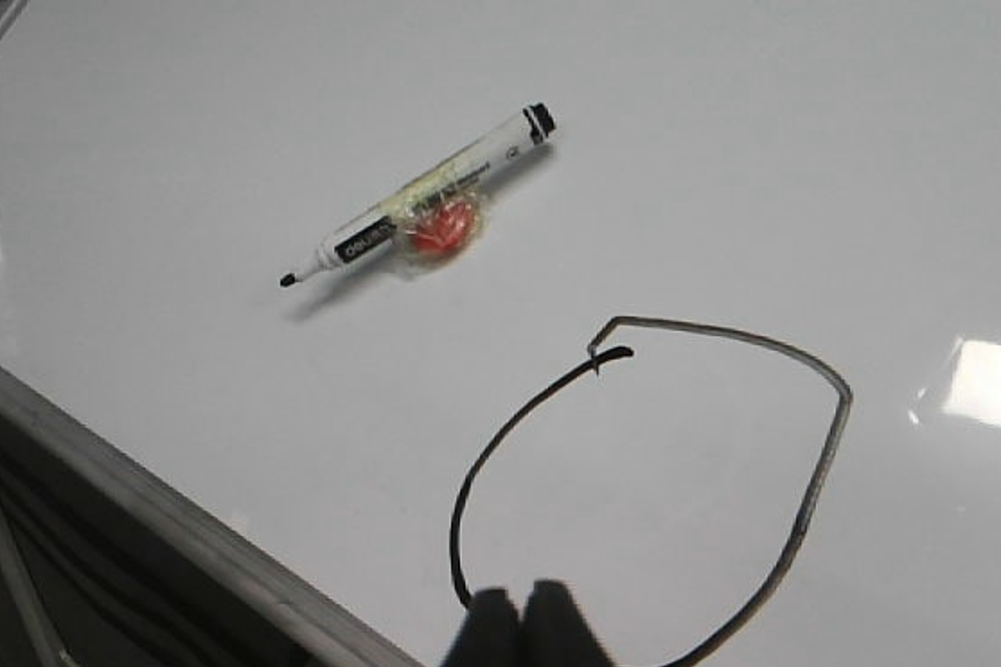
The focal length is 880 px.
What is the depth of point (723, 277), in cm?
32.8
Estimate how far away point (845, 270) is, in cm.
31.0
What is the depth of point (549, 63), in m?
0.405
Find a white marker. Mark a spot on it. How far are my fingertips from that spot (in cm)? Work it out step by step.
Where the fingertips would meet: at (531, 652), depth ≈ 11.7 cm
White marker: at (516, 135), depth ≈ 37.1 cm
Ahead = object depth - fingertip depth = 37.1 - 11.7 = 25.4 cm
Right of the fingertips ≈ -0.5 cm
Down from the fingertips ≈ -14.8 cm
Straight-line distance = √(ahead² + right² + down²) = √(25.4² + (-0.5)² + (-14.8)²) = 29.4 cm
